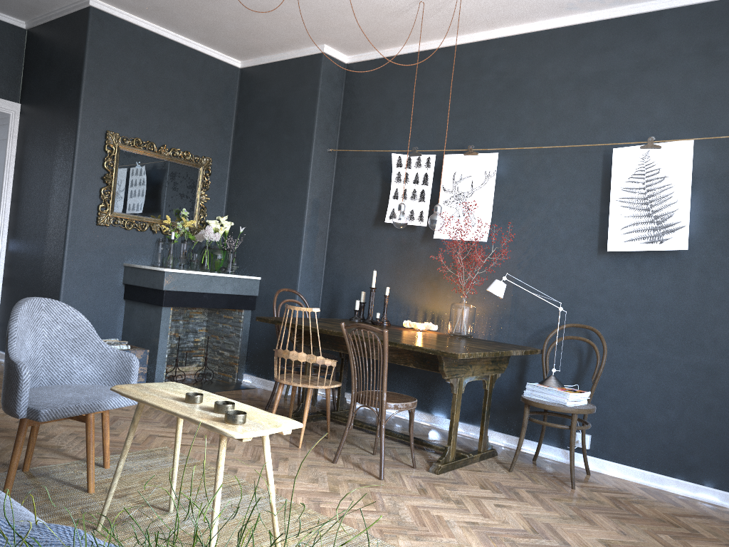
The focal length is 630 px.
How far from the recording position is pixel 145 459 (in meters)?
3.29

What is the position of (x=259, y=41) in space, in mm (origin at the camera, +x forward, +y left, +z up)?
(5461, 908, 2092)

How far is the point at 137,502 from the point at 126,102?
3.65 metres

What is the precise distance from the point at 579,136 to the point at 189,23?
3.27 metres

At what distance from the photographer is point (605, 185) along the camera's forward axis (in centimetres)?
413

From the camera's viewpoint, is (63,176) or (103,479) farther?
(63,176)

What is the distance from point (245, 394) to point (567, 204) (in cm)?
294

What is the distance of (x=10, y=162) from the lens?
560 centimetres

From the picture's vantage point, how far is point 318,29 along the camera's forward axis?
5044 mm

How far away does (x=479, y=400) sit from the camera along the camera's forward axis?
461 cm

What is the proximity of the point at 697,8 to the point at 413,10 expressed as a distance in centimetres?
182

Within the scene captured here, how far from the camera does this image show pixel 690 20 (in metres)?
3.87

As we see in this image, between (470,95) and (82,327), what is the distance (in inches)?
128

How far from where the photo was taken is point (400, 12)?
14.9 feet

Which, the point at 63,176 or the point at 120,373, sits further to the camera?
the point at 63,176

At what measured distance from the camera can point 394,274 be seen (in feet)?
16.9

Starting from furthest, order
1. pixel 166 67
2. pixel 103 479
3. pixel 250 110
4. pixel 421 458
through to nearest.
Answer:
pixel 250 110 → pixel 166 67 → pixel 421 458 → pixel 103 479

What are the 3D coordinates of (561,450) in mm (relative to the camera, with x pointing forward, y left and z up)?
(4180, -1304, -1105)

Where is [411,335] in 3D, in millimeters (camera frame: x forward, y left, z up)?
(4115, -309, -340)

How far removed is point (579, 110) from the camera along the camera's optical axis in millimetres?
4273

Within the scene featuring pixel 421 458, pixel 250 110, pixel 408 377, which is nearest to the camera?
pixel 421 458

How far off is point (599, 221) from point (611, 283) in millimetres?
413

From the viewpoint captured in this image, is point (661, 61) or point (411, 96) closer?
point (661, 61)
